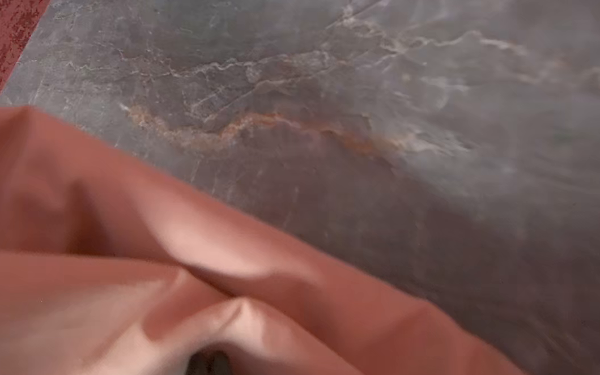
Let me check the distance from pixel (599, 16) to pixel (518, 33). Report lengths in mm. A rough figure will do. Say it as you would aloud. eighteen millimetres
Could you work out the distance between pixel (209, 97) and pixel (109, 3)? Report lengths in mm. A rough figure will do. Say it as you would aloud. one hundred fifty-six millimetres
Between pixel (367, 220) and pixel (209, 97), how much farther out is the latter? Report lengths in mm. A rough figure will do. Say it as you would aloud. forty-nine millimetres
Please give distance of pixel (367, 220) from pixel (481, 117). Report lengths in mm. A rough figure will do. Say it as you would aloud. forty-six millimetres
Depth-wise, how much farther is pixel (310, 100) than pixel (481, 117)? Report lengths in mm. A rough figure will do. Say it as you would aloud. twenty-eight millimetres
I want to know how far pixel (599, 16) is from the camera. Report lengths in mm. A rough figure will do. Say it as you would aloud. one hundred thirty-two millimetres
